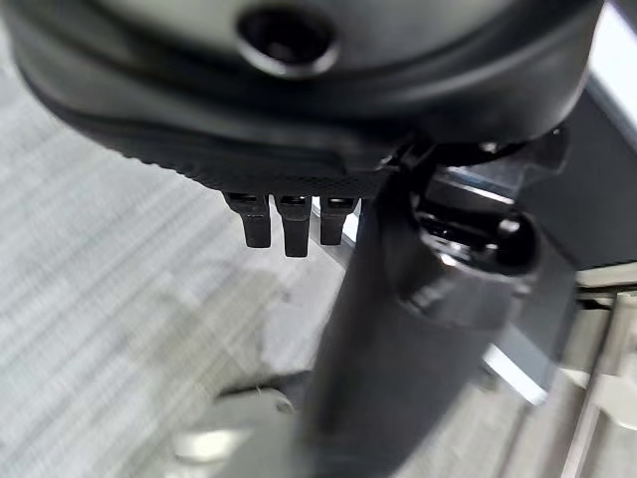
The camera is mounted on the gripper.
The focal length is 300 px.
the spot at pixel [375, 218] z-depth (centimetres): 6.9
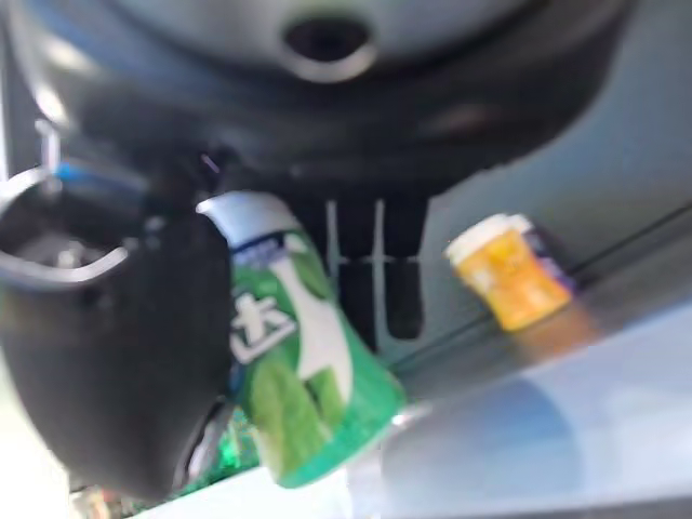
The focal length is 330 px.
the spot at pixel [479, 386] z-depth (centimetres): 10.3
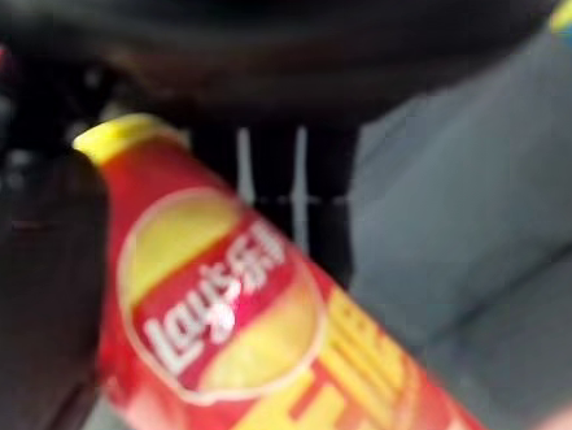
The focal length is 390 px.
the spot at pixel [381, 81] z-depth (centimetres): 6.2
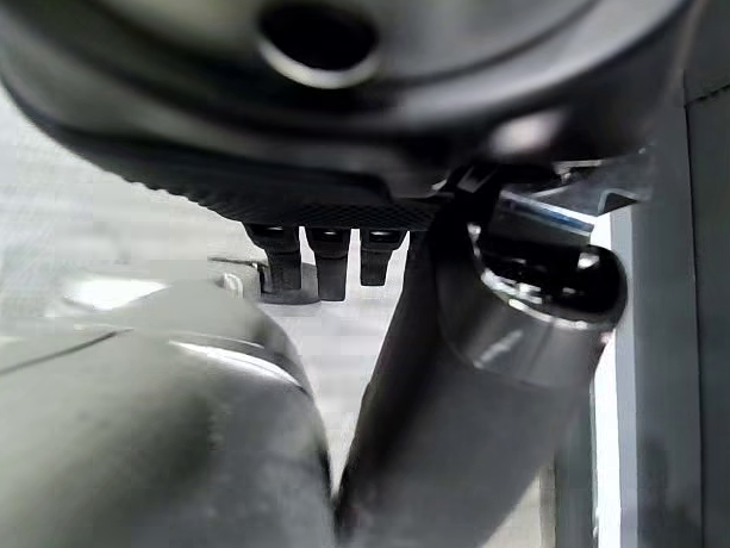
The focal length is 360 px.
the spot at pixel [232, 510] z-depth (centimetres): 9.0
